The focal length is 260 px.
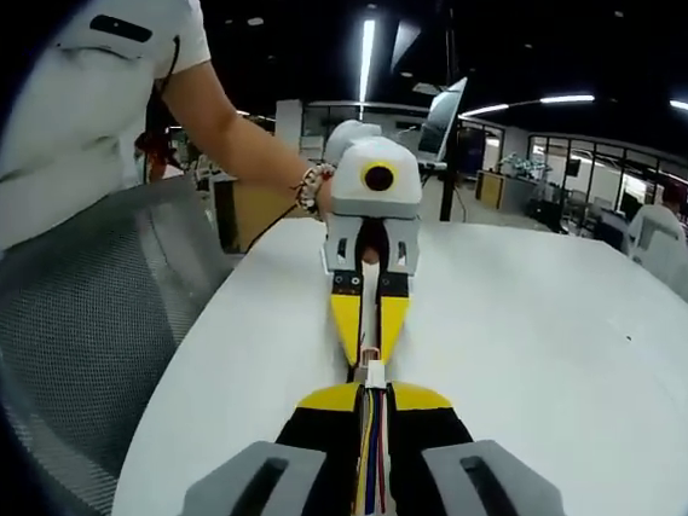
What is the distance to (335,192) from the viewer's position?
0.203m

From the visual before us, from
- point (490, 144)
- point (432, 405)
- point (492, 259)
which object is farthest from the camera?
point (490, 144)

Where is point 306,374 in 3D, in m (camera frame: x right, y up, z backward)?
(-0.034, -0.098, -0.201)

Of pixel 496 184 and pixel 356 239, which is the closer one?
pixel 356 239

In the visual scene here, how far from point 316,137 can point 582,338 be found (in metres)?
6.398

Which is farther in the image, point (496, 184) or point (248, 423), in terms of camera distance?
point (496, 184)

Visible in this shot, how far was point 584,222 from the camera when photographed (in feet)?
10.858

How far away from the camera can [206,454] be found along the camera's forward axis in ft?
0.394

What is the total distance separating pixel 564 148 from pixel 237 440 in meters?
7.021

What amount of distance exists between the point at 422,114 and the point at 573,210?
13.491 feet

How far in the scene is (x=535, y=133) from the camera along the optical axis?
15.613 feet

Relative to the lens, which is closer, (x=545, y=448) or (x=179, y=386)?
(x=545, y=448)

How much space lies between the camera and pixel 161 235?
26.6cm

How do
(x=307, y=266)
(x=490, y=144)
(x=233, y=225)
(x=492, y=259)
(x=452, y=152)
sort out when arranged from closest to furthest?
(x=307, y=266) < (x=492, y=259) < (x=452, y=152) < (x=233, y=225) < (x=490, y=144)

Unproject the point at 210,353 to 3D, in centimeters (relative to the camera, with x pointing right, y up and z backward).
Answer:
(-13.4, -9.1, -21.6)

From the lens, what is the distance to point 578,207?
3440mm

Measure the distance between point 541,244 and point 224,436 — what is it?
72.9 cm

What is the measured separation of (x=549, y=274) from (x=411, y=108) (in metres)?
6.307

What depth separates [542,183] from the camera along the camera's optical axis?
409.9 centimetres

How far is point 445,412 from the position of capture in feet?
0.231

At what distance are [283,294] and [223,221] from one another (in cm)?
198.8

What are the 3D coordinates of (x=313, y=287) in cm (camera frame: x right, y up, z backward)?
(-4.0, -3.8, -33.5)

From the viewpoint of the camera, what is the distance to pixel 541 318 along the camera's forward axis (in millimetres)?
254
